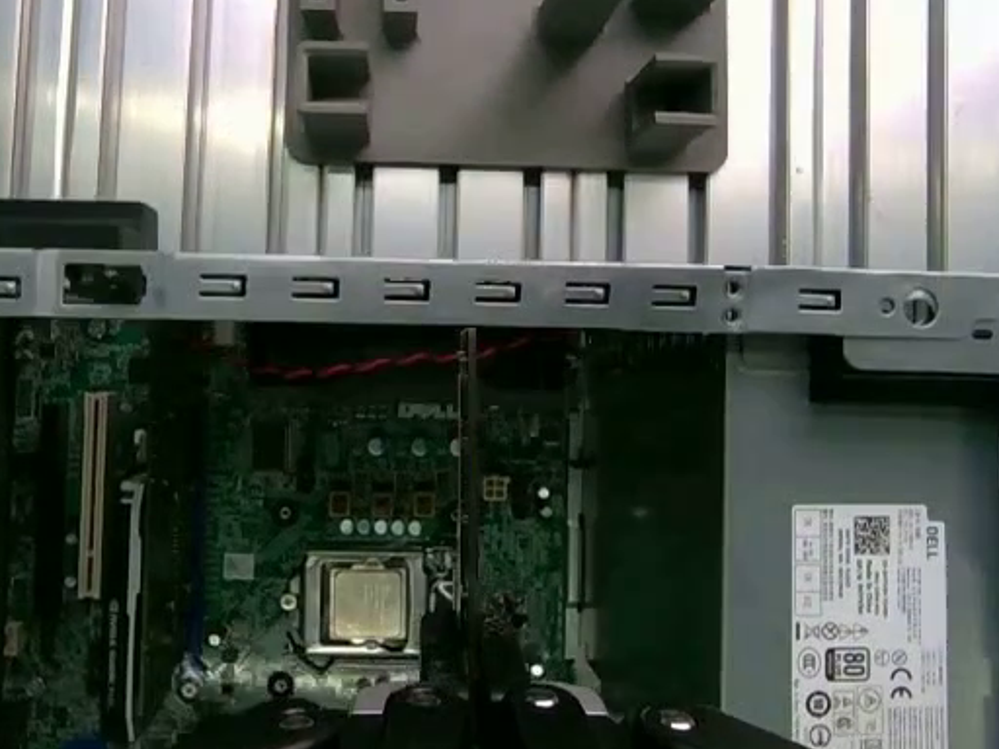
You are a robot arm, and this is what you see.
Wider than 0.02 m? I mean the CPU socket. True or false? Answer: true
